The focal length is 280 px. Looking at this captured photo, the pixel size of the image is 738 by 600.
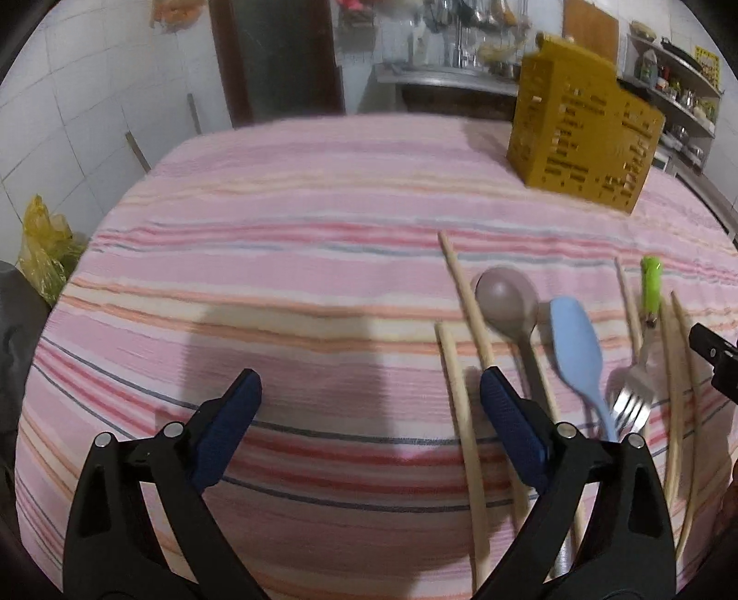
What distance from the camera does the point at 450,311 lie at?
14.0 cm

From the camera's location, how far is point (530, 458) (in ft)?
0.206

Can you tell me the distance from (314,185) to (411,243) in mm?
104

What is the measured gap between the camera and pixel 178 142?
3.663ft

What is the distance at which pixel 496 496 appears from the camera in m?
0.083

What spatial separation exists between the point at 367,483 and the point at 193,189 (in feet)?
0.958

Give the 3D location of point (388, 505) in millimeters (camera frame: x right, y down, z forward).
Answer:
(7, 79, 85)

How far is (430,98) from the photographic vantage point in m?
0.828

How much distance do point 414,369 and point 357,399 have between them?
28mm

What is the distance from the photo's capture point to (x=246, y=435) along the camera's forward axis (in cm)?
10.2

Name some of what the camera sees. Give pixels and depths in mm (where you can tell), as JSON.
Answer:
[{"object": "loose wooden chopstick", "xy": [466, 295], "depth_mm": 144}, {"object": "pale blue plastic spoon", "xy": [576, 346], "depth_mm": 116}, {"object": "taupe spoon", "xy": [507, 300], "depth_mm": 137}, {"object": "metal fork", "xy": [634, 401]}]

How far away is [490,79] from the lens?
814mm

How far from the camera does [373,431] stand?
104 mm

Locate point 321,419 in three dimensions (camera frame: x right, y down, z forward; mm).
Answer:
(-19, 51, 108)

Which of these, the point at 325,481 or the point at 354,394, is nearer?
the point at 325,481

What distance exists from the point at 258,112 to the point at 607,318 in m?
1.715

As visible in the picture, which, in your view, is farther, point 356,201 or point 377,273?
point 356,201

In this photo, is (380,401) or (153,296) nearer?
(380,401)
